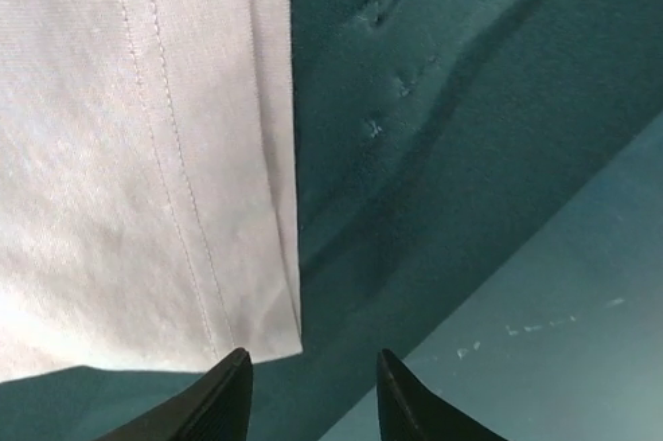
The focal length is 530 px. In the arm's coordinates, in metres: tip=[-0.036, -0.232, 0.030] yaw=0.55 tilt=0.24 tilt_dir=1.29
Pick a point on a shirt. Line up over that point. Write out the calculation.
Shirt: at (276, 316)
Going straight down, the gripper lands at: (302, 319)
Error right in the image ≈ -0.008 m
Error up in the image ≈ 0.002 m
Image right, in the arm's axes = (cos(yaw), sin(yaw)) = (cos(0.55), sin(0.55)) = (0.853, 0.523)
Image up, in the arm's axes = (-sin(yaw), cos(yaw)) = (-0.523, 0.853)
Move = error right × image right + error up × image up = -0.008 × (0.853, 0.523) + 0.002 × (-0.523, 0.853) = (-0.008, -0.002) m
Target = tip + move = (-0.036, -0.232) + (-0.008, -0.002) = (-0.044, -0.234) m
Length of the move = √((-0.008)² + (-0.002)²) = 0.008 m
Lined up before moving (within 0.02 m)? 0.008 < 0.02, so yes
